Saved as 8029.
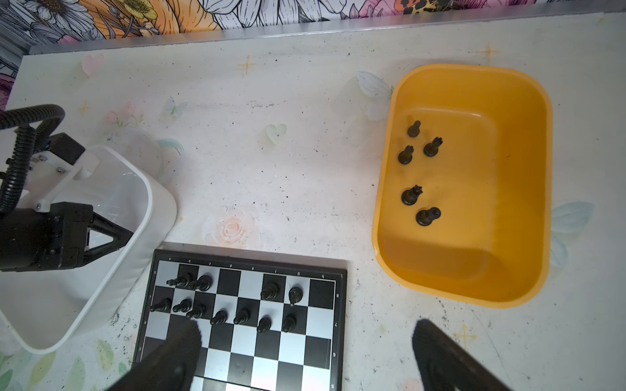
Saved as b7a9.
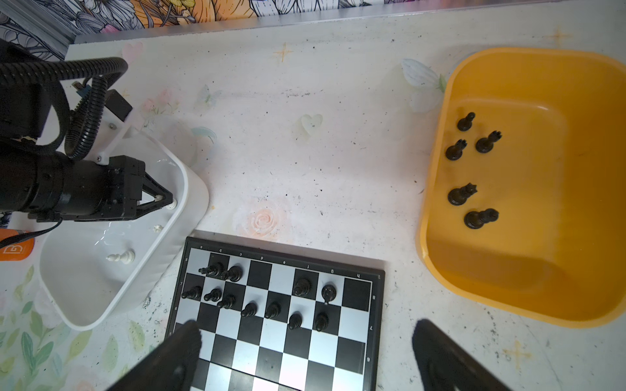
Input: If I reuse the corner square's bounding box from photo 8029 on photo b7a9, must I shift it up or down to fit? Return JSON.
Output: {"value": "down"}
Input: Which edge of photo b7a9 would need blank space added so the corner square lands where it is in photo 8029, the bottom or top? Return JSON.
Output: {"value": "bottom"}
